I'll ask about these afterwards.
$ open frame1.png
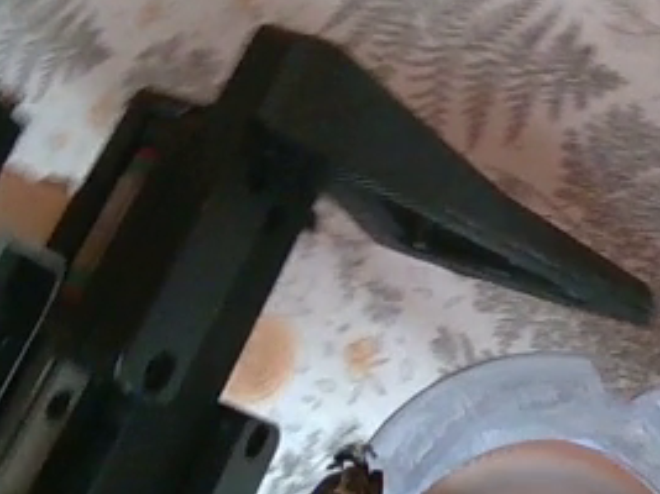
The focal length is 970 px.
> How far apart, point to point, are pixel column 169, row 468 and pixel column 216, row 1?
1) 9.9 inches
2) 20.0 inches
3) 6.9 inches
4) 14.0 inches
4
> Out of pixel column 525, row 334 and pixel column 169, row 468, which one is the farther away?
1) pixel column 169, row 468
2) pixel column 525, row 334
2
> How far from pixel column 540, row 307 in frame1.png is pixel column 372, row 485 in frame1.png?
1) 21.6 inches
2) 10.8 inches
2
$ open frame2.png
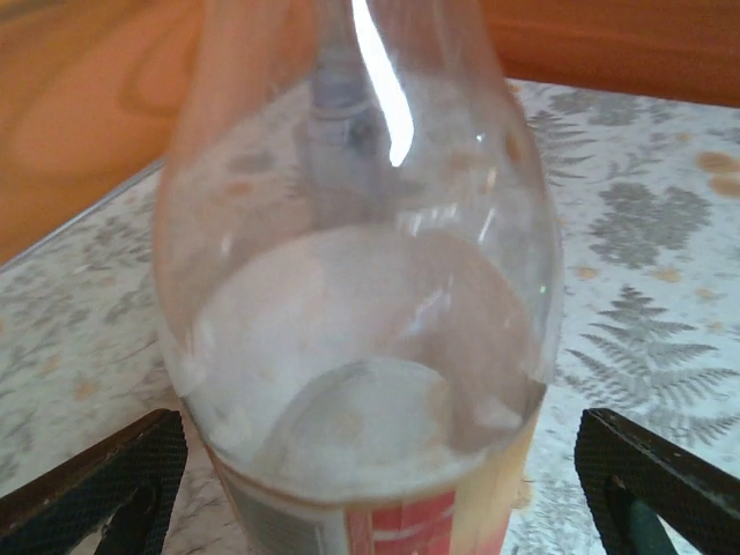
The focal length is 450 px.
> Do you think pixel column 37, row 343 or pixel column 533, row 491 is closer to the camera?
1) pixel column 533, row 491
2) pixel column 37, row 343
1
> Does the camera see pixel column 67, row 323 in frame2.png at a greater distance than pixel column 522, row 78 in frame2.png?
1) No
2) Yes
1
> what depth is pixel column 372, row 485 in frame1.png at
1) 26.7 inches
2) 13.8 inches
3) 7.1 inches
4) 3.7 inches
4
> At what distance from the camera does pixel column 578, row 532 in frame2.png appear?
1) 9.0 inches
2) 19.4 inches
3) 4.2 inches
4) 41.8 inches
1
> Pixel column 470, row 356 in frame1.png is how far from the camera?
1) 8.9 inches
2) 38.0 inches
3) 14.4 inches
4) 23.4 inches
3
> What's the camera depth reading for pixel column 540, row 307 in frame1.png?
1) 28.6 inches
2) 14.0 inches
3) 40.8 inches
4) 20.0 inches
2
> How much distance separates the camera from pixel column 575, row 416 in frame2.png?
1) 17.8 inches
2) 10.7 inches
2
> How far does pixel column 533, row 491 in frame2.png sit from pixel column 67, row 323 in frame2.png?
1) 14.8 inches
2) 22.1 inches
1
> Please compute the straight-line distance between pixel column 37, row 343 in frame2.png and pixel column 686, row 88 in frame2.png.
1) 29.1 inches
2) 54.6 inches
1
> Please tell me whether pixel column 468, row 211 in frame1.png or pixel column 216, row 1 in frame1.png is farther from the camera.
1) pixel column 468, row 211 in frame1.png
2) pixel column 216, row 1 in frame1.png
2
